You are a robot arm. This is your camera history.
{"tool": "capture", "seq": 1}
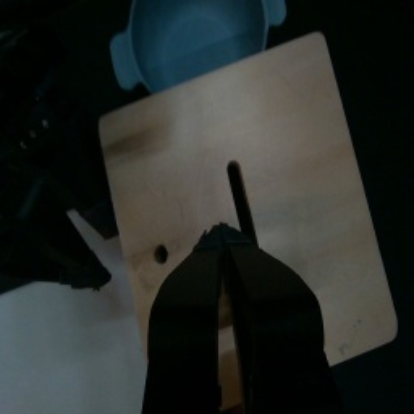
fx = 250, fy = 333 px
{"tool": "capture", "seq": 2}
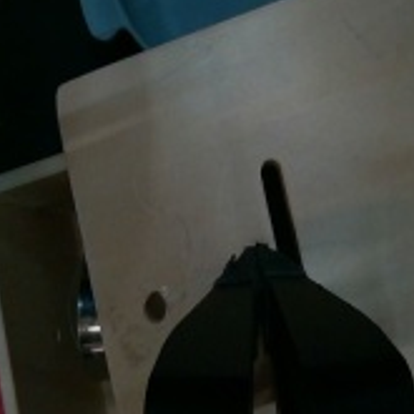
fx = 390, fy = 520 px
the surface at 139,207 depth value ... 15.9 centimeters
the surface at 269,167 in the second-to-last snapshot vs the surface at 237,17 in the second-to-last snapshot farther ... the surface at 237,17 in the second-to-last snapshot
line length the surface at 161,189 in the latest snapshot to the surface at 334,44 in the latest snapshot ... 8.3 centimeters
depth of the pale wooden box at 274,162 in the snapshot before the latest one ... 16.6 centimeters
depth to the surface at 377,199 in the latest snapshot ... 15.3 centimeters
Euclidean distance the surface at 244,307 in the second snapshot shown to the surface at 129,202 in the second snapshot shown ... 7.6 centimeters
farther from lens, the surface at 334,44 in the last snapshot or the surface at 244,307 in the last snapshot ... the surface at 334,44 in the last snapshot
